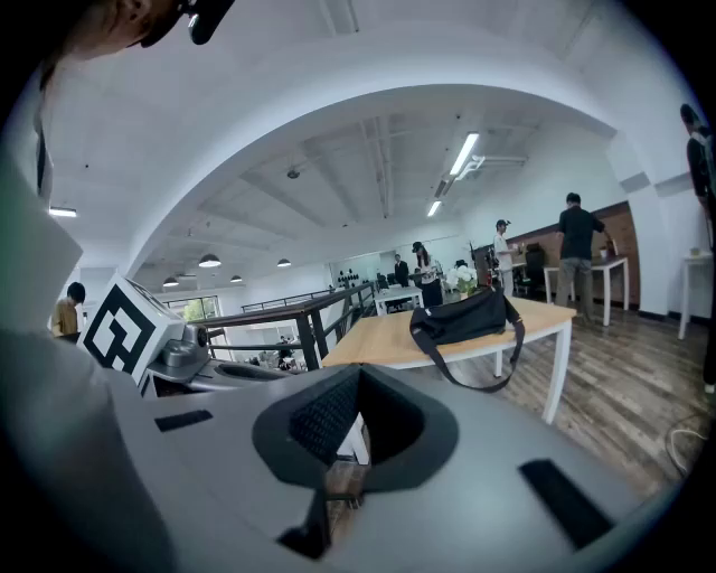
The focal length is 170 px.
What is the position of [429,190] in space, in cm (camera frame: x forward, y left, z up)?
(463.1, -213.0, 287.9)

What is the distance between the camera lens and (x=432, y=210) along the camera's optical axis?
4924 millimetres

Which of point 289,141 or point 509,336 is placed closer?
point 509,336

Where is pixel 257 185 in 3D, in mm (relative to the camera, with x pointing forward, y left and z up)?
(3025, 2205, 2135)

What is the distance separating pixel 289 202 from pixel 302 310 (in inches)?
167.96

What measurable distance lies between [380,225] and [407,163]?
2.390 metres

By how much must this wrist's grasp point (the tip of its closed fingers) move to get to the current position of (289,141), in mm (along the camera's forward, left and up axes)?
(845, 503, 1079)

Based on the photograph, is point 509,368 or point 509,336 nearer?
point 509,336

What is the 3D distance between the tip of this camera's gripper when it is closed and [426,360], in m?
0.614

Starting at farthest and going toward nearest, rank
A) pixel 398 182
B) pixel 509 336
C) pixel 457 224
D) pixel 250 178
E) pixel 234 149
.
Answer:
pixel 457 224 > pixel 398 182 > pixel 250 178 > pixel 234 149 > pixel 509 336

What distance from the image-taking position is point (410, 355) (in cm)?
61.5

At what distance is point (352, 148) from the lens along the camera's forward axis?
268.9cm

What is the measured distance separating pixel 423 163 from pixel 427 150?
1.605 ft

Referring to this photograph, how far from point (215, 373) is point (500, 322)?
0.818 m

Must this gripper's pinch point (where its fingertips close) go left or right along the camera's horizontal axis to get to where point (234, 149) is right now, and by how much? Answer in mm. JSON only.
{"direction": "left", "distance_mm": 933}

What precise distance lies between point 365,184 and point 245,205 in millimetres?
3167

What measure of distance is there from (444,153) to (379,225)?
3.013m

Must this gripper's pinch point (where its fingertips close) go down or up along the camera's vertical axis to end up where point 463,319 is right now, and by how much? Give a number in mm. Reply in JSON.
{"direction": "down", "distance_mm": 90}

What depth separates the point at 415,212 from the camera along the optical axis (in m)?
5.503

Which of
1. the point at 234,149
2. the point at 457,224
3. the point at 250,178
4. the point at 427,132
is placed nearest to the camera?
the point at 234,149

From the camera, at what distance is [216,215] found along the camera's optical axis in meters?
3.349

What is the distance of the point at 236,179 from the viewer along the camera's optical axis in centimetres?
270.4

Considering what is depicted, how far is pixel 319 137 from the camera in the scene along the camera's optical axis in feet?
7.371

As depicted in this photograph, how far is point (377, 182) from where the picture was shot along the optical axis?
12.686 feet

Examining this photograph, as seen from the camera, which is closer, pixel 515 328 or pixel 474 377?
pixel 515 328

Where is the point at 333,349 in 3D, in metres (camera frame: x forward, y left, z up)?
(0.831, 0.134, -0.338)

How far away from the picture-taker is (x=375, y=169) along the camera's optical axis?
10.780 feet
